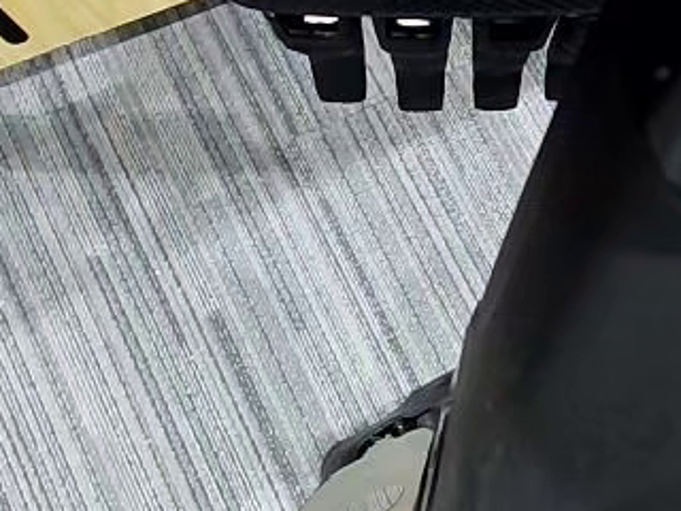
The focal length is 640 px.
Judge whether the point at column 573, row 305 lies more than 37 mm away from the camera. Yep.
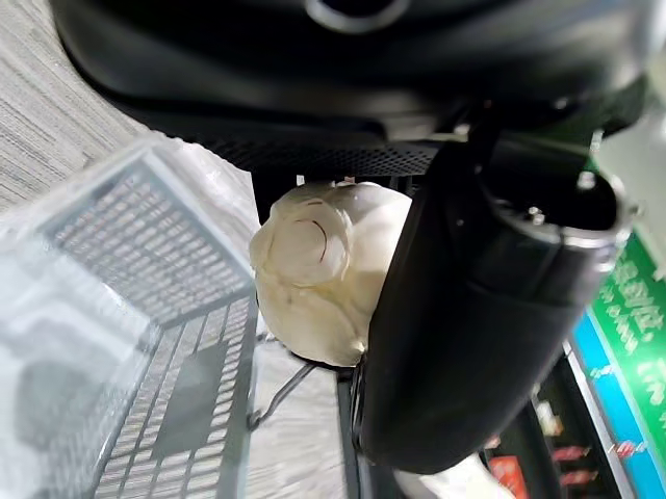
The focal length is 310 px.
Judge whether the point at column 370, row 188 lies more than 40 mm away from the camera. Yep.
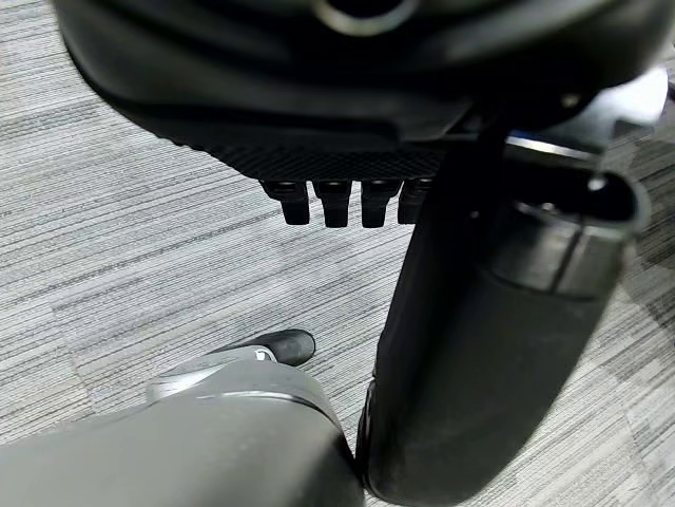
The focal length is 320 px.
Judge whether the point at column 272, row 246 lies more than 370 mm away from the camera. Yep.
